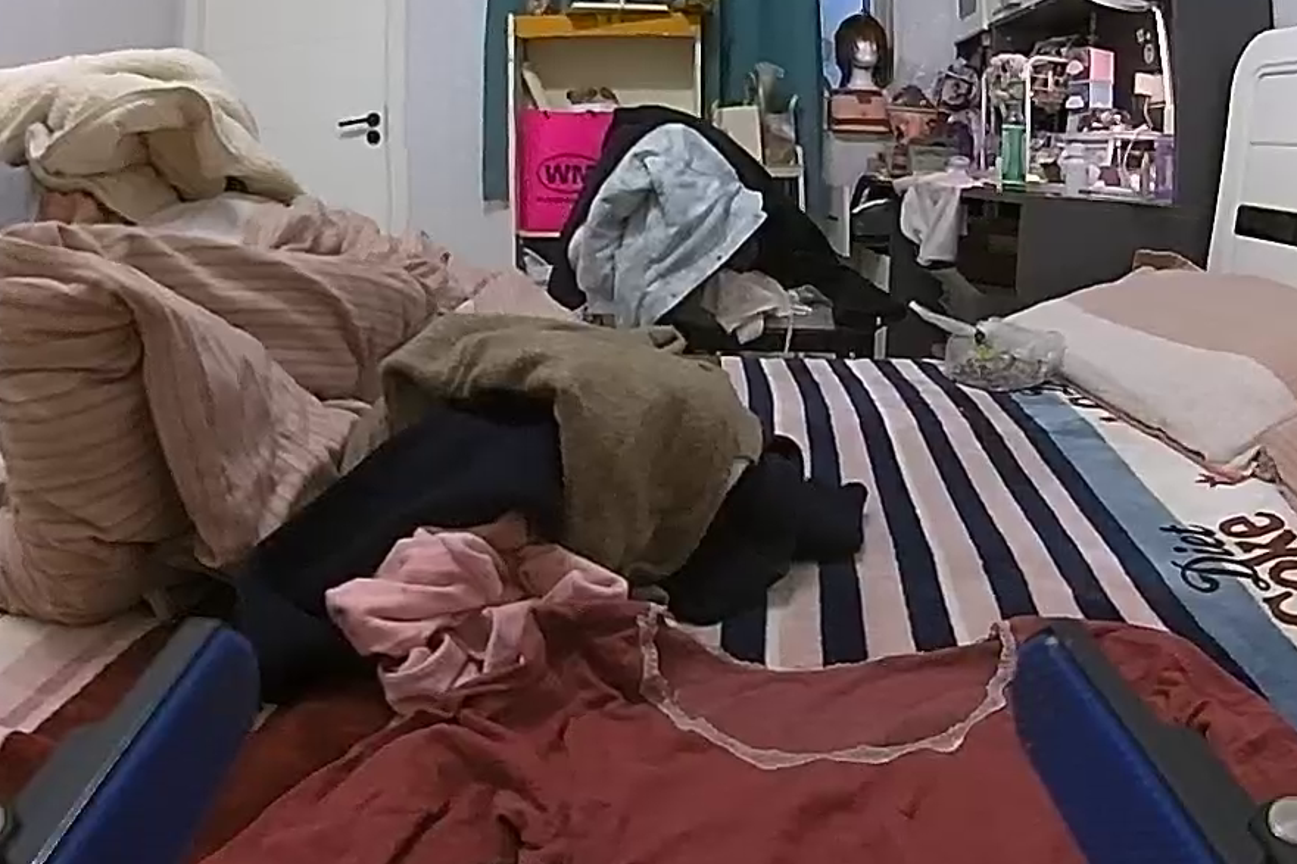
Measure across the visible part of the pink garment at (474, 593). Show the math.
Real span ≈ 9.5 cm
Opposite edges: (436, 529), (518, 667)
Span in pixels = √((518 − 436)² + (667 − 529)²) = 161 px
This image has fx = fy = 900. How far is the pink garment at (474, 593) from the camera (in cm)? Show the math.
Depth = focal length × real span ÷ span in pixels = 900 × 9.5 ÷ 161 = 53.1 cm
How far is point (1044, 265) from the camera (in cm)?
154.5
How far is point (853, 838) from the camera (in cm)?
38.2
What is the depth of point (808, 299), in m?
2.146
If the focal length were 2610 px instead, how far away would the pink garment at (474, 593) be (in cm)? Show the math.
Depth = focal length × real span ÷ span in pixels = 2610 × 9.5 ÷ 161 = 154.0 cm
